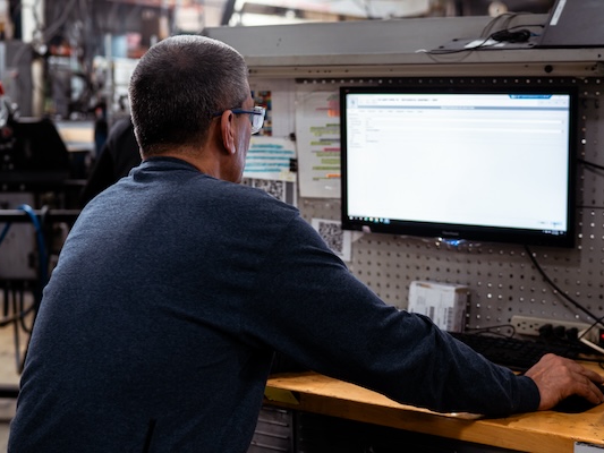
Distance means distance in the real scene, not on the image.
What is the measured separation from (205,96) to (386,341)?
49 centimetres

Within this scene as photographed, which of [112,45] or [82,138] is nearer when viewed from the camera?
[82,138]

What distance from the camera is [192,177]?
1354mm

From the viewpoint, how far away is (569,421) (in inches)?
58.6

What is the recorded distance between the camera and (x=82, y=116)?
251 inches

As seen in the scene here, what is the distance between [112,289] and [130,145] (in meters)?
1.66

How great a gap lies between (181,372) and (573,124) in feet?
3.34

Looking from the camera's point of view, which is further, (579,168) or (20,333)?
(20,333)

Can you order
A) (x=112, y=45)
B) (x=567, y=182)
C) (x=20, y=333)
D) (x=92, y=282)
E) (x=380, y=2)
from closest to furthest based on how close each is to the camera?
(x=92, y=282)
(x=567, y=182)
(x=380, y=2)
(x=20, y=333)
(x=112, y=45)

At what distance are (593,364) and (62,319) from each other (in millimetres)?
1134

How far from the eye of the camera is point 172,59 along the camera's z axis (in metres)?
1.38

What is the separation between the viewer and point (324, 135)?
2205 millimetres

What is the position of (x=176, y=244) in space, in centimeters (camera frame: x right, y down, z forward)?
(-19, 3, 128)

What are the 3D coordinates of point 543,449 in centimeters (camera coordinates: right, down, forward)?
(41, 38, 145)

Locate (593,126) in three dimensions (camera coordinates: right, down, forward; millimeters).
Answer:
(650, -224, 1881)

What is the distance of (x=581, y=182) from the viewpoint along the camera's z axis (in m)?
1.91

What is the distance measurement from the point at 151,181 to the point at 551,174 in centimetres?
92

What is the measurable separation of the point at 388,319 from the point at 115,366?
43 centimetres

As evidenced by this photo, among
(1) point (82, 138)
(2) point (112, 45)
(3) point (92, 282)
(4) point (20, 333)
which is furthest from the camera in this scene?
(2) point (112, 45)

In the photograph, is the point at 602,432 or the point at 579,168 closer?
the point at 602,432

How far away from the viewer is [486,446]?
1528mm

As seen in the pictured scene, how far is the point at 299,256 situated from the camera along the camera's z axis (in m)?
1.29

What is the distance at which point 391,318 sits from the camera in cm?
137
